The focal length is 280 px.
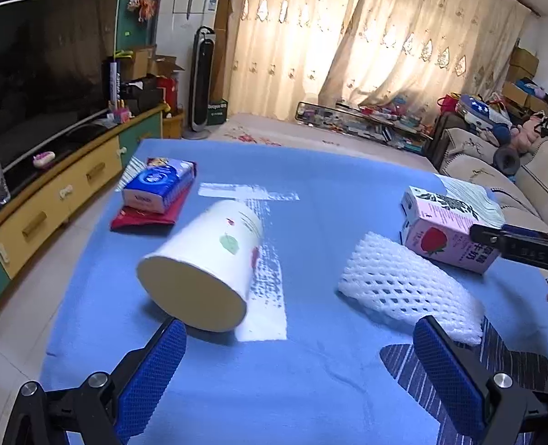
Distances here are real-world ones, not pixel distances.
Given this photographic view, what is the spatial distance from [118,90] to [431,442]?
2056mm

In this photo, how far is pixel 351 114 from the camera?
2.392 metres

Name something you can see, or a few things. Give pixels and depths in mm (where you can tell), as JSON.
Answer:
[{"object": "carton", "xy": [445, 231], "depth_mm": 257}, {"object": "blue tissue pack", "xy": [160, 183], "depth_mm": 271}, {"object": "paper cup", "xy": [203, 272], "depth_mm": 154}, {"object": "TV cabinet", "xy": [25, 217]}]

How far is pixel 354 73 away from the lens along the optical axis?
7.978 ft

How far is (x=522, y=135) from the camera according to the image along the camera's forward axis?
158.7cm

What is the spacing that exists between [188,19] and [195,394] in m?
2.559

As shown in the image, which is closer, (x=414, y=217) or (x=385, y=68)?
(x=414, y=217)

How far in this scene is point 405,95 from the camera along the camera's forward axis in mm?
2384

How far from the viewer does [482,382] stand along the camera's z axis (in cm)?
5.4

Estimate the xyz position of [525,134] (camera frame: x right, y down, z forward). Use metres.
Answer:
(2.086, -0.814, 1.568)

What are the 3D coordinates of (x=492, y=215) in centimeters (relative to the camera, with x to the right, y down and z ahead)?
(38.5, -2.0, 39.1)

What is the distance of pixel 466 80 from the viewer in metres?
2.083

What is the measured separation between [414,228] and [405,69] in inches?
106.65

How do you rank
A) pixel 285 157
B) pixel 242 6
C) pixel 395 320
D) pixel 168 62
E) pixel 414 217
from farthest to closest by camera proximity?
pixel 242 6
pixel 168 62
pixel 285 157
pixel 414 217
pixel 395 320

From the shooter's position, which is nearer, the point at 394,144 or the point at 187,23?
the point at 187,23

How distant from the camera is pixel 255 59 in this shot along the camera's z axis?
243.0 centimetres

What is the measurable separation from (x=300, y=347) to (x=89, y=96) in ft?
6.268

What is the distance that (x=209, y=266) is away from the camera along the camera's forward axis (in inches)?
6.20
